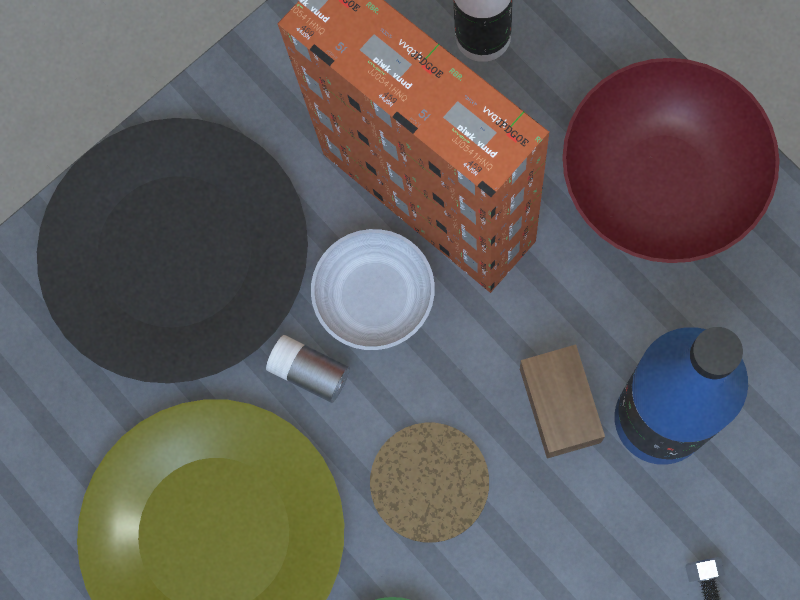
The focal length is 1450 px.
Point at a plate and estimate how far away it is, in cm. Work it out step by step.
Pixel: (172, 250)
Endpoints: (75, 347), (268, 154)
Apparent size = sqrt((268 - 75)^2 + (347 - 154)^2) = 273 px
Physical size ≈ 22.9 cm
Distance = focal length * physical size / apparent size = 1450 * 22.9 / 273 = 121.6 cm
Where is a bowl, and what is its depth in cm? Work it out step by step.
Pixel: (670, 160)
Endpoints: (596, 85), (745, 234)
Apparent size = sqrt((745 - 596)^2 + (234 - 85)^2) = 211 px
Physical size ≈ 17.3 cm
Distance = focal length * physical size / apparent size = 1450 * 17.3 / 211 = 118.9 cm
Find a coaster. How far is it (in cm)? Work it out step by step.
Pixel: (429, 482)
Endpoints: (429, 423), (429, 542)
Apparent size = 542 - 423 = 119 px
Physical size ≈ 9.6 cm
Distance = focal length * physical size / apparent size = 1450 * 9.6 / 119 = 117.0 cm
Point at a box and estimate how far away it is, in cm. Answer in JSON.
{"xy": [420, 131], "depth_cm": 95.2}
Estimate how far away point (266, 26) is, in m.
1.28
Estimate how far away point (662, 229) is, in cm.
121.2
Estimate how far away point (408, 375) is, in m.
1.20
